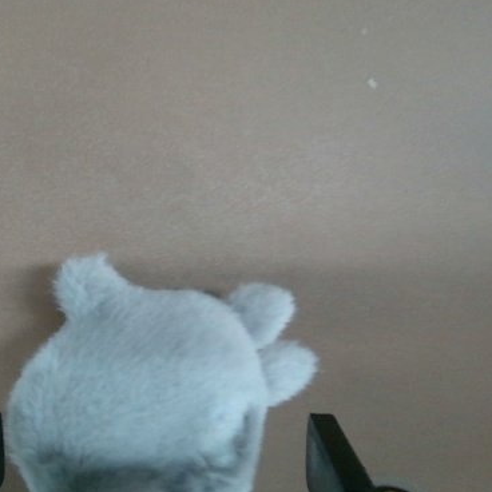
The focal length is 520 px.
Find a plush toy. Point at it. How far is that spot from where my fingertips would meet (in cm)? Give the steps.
Where the fingertips would meet: at (154, 443), depth ≈ 16.4 cm
Plush toy: at (137, 409), depth ≈ 14.0 cm
Ahead = object depth − fingertip depth = 14.0 − 16.4 = -2.4 cm
Right of the fingertips ≈ -0.3 cm
Down from the fingertips ≈ -1.8 cm
Total distance = √(ahead² + right² + down²) = √((-2.4)² + (-0.3)² + (-1.8)²) = 3.0 cm
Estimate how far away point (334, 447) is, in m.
0.13
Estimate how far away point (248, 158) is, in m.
0.22
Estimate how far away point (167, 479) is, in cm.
13.4
